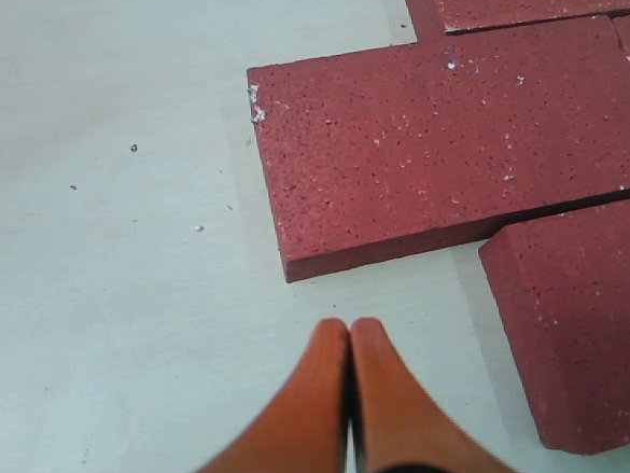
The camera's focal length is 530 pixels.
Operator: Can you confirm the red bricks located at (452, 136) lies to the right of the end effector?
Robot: yes
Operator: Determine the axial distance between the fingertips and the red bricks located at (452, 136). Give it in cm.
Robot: 20.0 centimetres
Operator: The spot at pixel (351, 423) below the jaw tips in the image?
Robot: yes
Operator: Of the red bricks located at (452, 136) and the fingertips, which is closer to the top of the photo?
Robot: the red bricks located at (452, 136)
